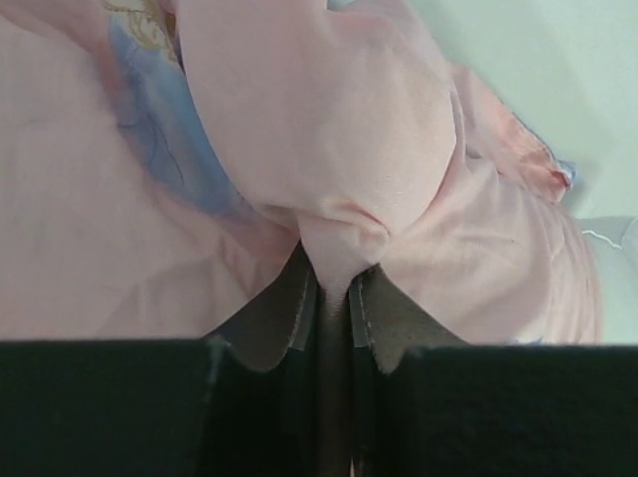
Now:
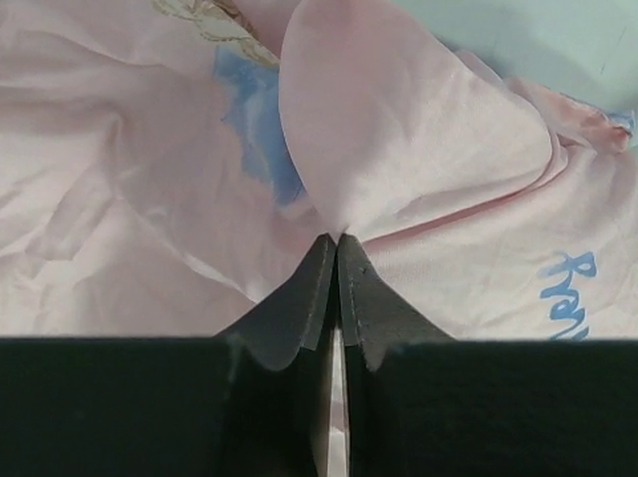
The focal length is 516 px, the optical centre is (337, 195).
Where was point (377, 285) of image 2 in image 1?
on the gripper
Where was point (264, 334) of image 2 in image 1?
on the gripper
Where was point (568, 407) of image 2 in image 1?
on the gripper
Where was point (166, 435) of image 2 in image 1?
on the gripper
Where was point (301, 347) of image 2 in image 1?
on the gripper
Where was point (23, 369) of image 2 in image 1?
on the gripper
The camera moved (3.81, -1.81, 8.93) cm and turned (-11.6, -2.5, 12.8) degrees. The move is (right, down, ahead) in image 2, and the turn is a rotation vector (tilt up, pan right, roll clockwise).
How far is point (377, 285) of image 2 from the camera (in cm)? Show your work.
Match in image 1: it moves with the camera, so can't triangulate
Depth ~ 10.1 cm
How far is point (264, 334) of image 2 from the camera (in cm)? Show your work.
Match in image 1: it moves with the camera, so can't triangulate
Depth ~ 7.7 cm
